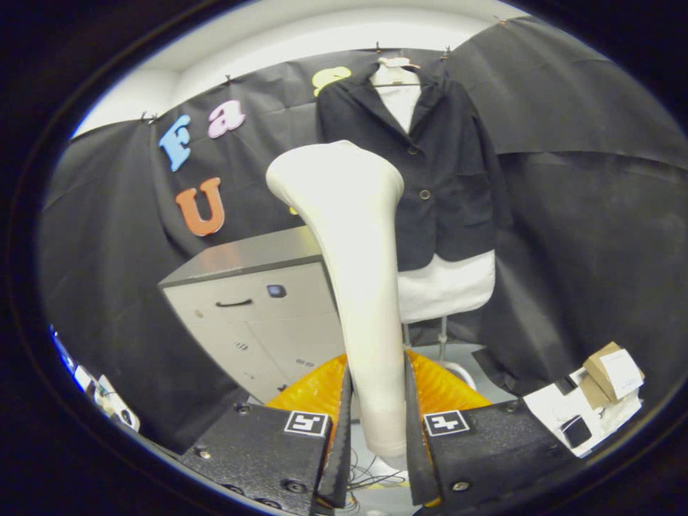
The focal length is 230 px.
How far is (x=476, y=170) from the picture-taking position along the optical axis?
0.451 m

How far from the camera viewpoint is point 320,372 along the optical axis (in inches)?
4.23

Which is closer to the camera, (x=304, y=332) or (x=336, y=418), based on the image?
(x=336, y=418)

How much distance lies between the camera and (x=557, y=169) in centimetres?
39.6

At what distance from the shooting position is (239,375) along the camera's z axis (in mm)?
629

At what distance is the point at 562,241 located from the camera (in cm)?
47.3

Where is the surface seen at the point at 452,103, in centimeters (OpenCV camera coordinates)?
(25.0, -46.0, 40.7)

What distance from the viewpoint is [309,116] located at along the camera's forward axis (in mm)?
758

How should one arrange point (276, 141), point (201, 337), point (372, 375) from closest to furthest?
point (372, 375) → point (201, 337) → point (276, 141)

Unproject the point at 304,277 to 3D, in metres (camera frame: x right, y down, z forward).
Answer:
(-0.079, 0.044, 0.452)

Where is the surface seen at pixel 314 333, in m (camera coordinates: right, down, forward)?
(-0.074, 0.203, 0.517)

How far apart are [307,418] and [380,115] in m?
0.555

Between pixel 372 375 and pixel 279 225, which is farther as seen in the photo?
pixel 279 225

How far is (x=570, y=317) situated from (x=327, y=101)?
1.094 m

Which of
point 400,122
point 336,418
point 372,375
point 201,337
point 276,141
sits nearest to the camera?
point 336,418

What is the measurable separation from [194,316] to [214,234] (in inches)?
22.25

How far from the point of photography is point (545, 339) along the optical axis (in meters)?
0.619

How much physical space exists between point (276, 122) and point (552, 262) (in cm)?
123.3

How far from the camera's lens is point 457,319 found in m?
1.217

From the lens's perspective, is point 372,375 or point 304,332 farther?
point 304,332

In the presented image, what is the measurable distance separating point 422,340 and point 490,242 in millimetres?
996

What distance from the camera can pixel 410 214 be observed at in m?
0.498

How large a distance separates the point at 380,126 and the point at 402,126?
0.170 ft
